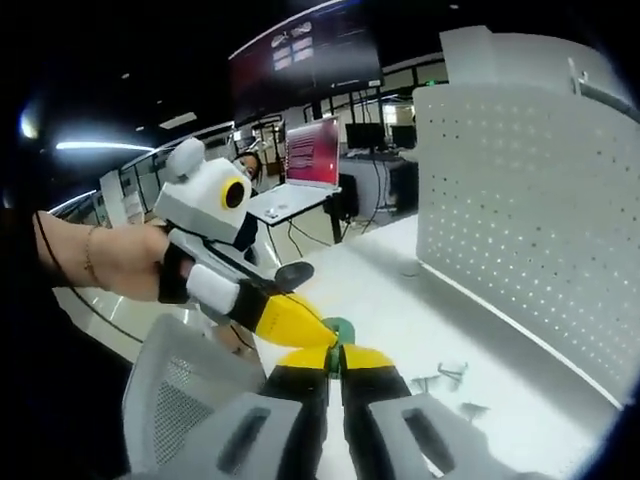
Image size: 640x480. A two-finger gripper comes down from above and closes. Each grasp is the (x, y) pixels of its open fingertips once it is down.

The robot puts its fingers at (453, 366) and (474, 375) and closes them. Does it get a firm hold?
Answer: Yes

